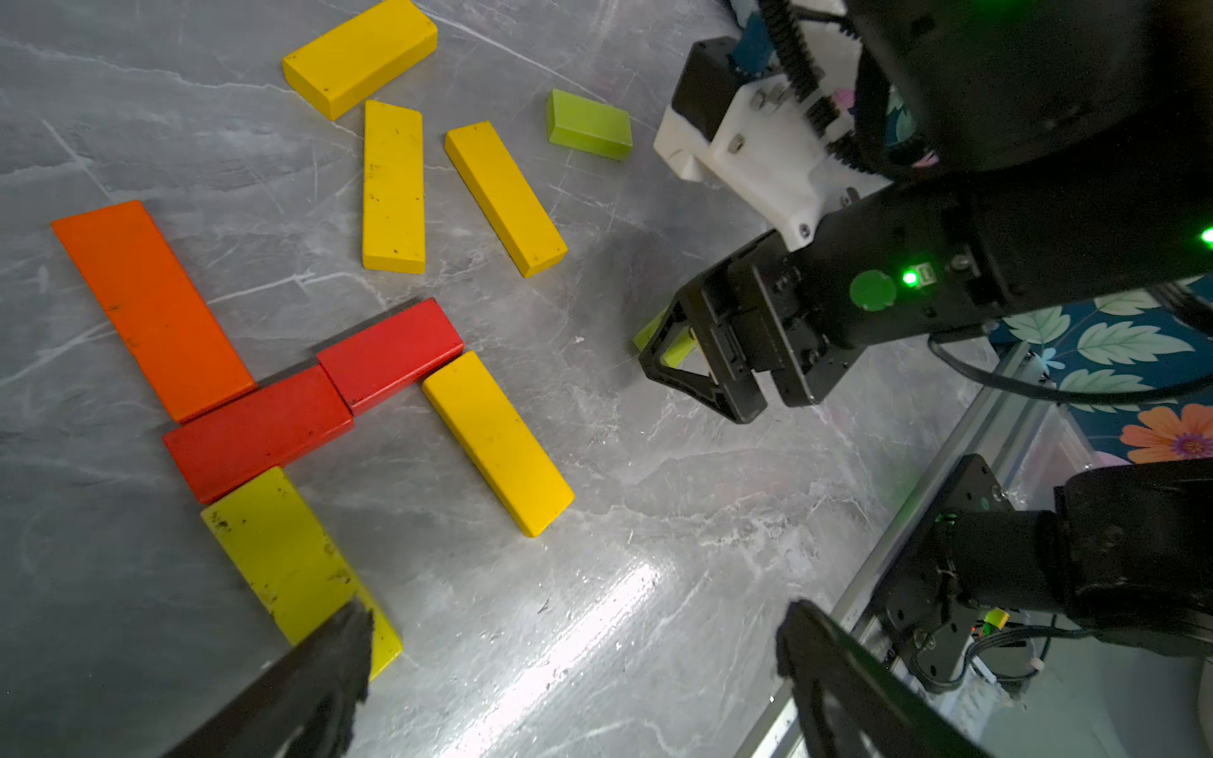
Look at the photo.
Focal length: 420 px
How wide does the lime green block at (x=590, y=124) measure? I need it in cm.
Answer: 3.6 centimetres.
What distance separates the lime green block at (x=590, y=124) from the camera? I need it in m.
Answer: 0.296 metres.
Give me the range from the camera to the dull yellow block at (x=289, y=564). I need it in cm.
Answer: 16.7 centimetres.
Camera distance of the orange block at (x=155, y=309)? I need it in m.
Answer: 0.172 metres.
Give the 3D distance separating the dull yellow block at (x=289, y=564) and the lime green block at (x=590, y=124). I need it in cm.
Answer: 29.4 centimetres.
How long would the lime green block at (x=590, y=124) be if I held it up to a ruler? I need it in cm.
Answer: 6.3 centimetres.
